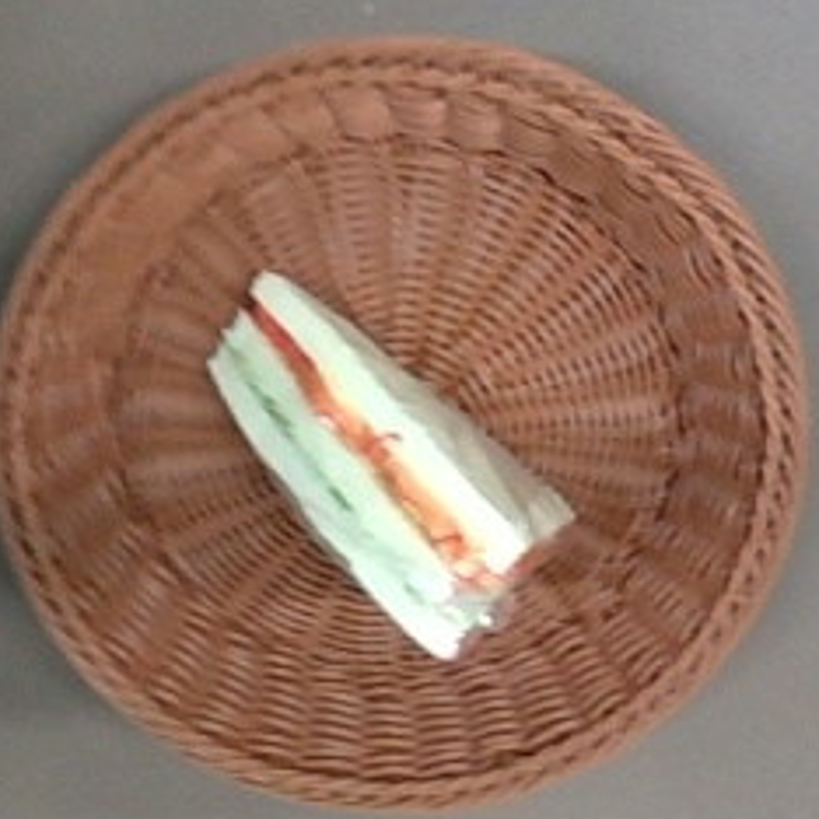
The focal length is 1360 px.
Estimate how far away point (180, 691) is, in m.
0.525
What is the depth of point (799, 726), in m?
0.590
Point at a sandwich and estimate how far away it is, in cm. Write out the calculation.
Pixel: (425, 509)
Endpoints: (311, 527), (425, 390)
Span in pixels = √((425 - 311)² + (527 - 390)²) = 178 px
Real span ≈ 6.1 cm
Depth = focal length × real span / span in pixels = 1360 × 6.1 / 178 = 46.6 cm
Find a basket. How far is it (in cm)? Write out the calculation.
Pixel: (512, 229)
Endpoints: (397, 40), (397, 806)
Span in pixels = 806 - 40 = 766 px
Real span ≈ 28.8 cm
Depth = focal length × real span / span in pixels = 1360 × 28.8 / 766 = 51.1 cm
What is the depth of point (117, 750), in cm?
58.3
